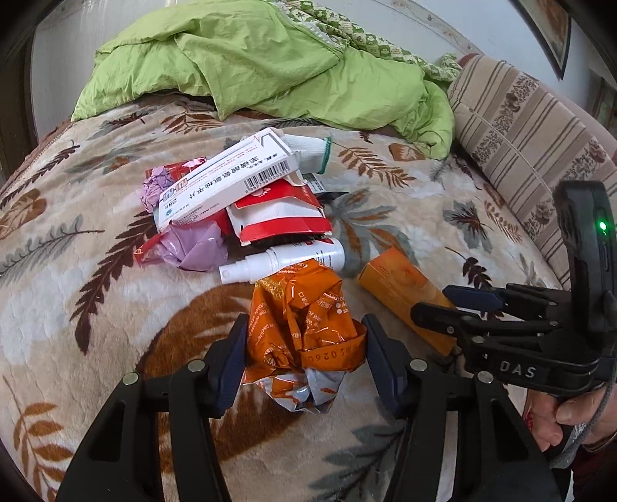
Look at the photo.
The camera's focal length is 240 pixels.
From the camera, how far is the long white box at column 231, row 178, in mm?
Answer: 152
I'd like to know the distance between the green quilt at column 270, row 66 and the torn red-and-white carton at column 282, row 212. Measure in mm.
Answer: 419
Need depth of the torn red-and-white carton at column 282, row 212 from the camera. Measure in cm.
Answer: 16.3
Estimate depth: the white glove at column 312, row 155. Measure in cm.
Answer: 20.9
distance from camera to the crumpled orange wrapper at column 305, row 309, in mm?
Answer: 98
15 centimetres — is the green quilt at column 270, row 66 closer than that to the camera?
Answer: no
